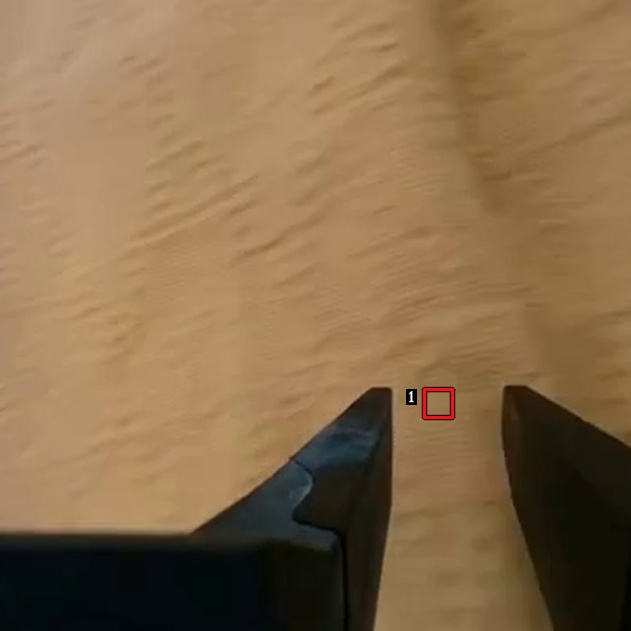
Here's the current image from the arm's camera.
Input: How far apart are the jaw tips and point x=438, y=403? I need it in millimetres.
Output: 17 mm
